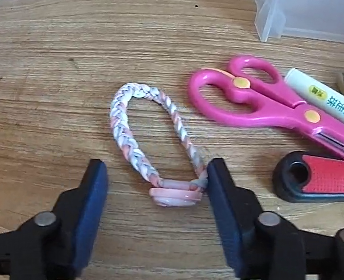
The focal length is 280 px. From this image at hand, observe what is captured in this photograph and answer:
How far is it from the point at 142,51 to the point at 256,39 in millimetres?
87

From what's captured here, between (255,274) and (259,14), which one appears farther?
(259,14)

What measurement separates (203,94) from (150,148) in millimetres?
47

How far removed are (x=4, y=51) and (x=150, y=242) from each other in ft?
0.574

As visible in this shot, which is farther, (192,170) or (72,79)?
(72,79)

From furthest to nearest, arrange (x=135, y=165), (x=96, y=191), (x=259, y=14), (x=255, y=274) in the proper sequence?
1. (x=259, y=14)
2. (x=135, y=165)
3. (x=96, y=191)
4. (x=255, y=274)

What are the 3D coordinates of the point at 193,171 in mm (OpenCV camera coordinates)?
(10, 16, 134)

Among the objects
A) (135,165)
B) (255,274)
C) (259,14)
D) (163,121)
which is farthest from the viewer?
(259,14)

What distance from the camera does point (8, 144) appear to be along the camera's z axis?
0.136 meters

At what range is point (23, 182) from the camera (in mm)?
125

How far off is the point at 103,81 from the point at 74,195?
9.2cm

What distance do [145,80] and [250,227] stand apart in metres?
0.115

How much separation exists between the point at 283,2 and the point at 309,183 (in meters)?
0.123

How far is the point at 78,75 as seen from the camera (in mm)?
165

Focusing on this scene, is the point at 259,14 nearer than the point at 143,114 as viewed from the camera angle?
No

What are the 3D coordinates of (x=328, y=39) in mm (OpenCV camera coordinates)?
(132, -78, 191)

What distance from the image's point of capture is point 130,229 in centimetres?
11.8

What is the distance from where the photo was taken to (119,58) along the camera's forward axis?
0.572ft

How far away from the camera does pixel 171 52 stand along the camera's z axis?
7.05 inches

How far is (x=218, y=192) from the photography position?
3.84 inches

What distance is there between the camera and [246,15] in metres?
0.208

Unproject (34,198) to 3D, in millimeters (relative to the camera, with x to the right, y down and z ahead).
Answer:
(-66, 31, 121)

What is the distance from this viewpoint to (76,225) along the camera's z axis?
0.076 metres
